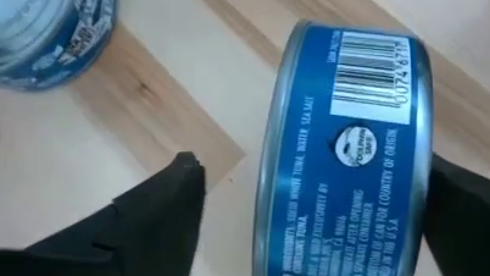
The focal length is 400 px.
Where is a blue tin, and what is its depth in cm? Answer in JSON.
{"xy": [346, 167], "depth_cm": 8.0}
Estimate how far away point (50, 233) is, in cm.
17.7
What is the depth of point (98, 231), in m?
0.06
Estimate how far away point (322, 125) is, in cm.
8.2
